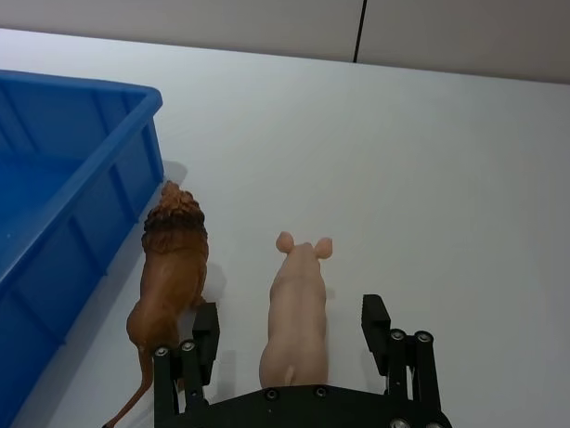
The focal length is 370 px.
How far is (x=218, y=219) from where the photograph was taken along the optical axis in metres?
0.279

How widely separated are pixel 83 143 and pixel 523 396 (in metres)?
0.350

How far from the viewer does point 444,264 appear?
0.258 m

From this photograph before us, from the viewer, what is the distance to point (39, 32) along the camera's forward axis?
0.508 metres

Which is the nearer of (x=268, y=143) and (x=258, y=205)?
(x=258, y=205)

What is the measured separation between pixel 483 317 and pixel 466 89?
1.044 feet

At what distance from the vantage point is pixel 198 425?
0.101m

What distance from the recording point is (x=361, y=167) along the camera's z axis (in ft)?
1.091

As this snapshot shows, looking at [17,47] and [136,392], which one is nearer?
[136,392]

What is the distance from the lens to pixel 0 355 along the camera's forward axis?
0.516 feet

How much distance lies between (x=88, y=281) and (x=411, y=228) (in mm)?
227

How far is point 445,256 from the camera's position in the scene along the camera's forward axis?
263mm

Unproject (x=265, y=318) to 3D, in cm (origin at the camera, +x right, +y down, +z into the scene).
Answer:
(-1.2, 6.4, 22.1)

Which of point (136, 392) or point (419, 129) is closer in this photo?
point (136, 392)

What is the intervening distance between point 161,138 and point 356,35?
28.6cm

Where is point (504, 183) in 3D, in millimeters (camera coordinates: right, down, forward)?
(194, -27, 325)

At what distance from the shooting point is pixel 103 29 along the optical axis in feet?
1.659

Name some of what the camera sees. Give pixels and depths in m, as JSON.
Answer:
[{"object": "plain white bench", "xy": [430, 161], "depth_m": 0.344}]
